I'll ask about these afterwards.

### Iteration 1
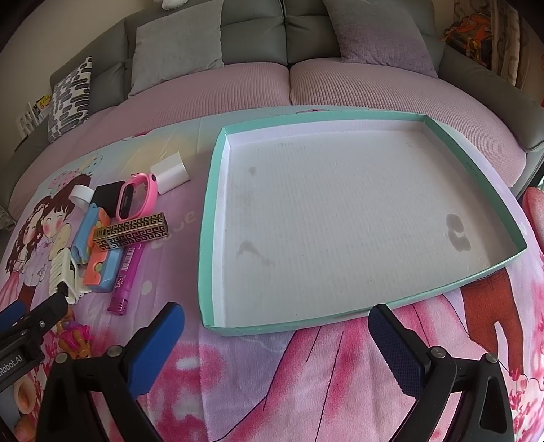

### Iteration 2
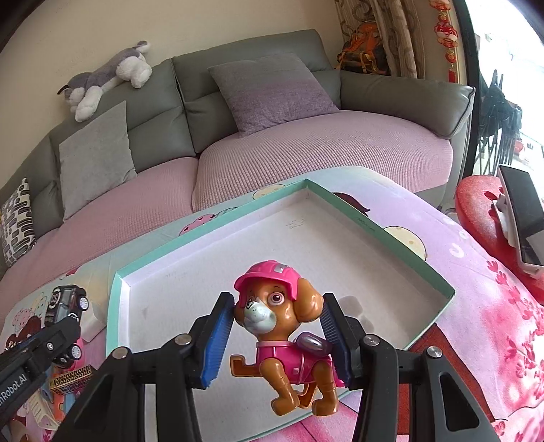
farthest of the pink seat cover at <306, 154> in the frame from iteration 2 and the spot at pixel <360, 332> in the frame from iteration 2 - The pink seat cover at <306, 154> in the frame from iteration 2

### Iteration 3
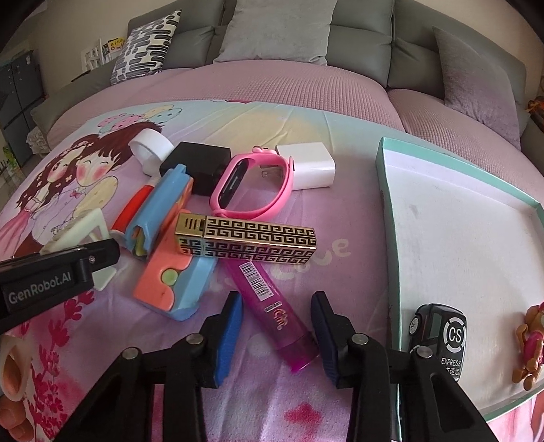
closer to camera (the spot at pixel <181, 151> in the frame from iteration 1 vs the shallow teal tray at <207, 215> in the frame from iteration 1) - The shallow teal tray at <207, 215> in the frame from iteration 1
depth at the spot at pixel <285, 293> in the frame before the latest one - 99 millimeters
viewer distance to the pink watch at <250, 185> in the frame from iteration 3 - 184 millimeters
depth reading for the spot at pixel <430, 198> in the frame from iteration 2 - 594 millimeters
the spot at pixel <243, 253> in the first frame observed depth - 175 millimeters
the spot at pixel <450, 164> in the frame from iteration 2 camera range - 550 millimeters
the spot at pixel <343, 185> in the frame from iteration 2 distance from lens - 323 millimeters
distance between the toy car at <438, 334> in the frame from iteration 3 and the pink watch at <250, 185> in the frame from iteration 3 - 169 millimeters
